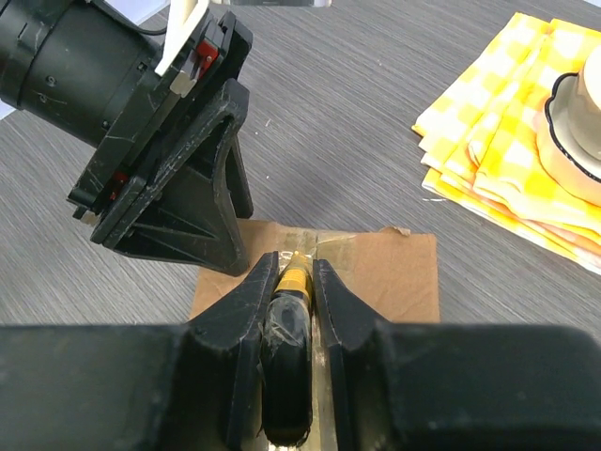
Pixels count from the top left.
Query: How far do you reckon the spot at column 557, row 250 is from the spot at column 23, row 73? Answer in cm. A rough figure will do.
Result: Just about 37 centimetres.
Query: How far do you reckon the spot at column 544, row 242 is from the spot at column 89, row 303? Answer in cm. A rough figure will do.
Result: Just about 40 centimetres.
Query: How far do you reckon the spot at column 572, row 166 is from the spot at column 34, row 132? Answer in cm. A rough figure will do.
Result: Just about 54 centimetres.
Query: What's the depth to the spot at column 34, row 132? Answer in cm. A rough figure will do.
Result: Close to 41 centimetres.
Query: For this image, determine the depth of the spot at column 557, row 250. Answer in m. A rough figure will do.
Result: It's about 0.31 metres away.
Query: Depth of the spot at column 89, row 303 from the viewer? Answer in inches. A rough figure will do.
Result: The spot at column 89, row 303 sits about 13 inches away.
